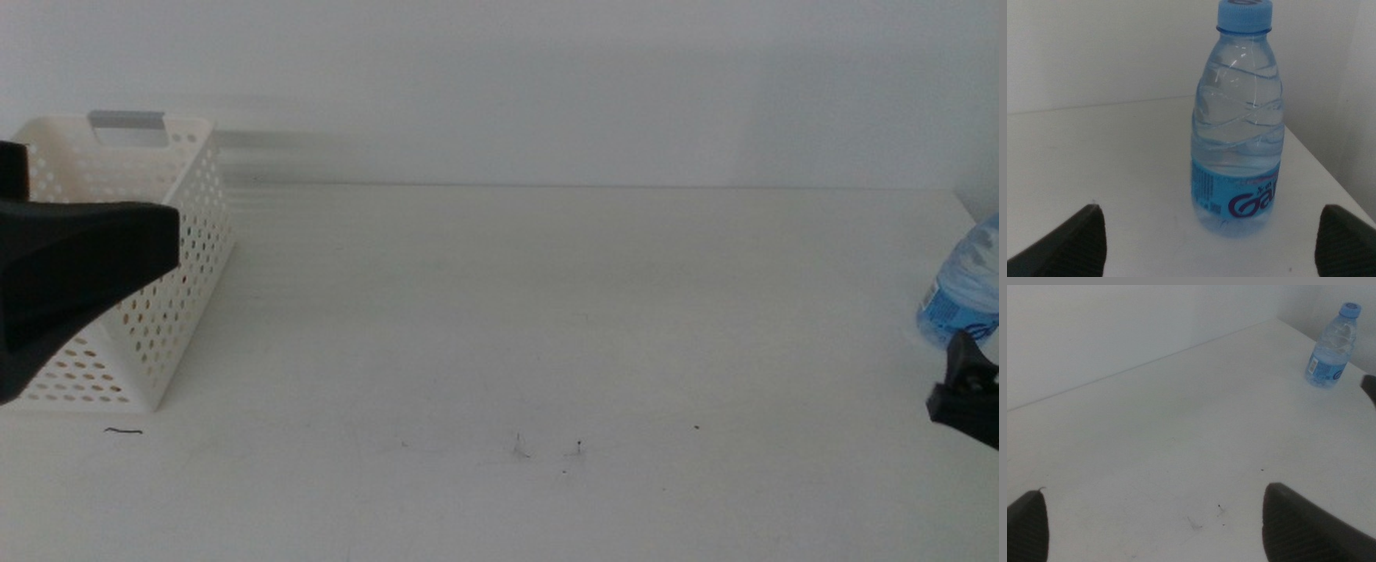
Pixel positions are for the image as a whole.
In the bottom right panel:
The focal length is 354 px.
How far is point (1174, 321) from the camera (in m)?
0.726
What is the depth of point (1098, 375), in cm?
71.0
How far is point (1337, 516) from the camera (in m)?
0.509
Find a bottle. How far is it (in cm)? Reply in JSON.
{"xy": [1332, 347], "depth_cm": 63.5}
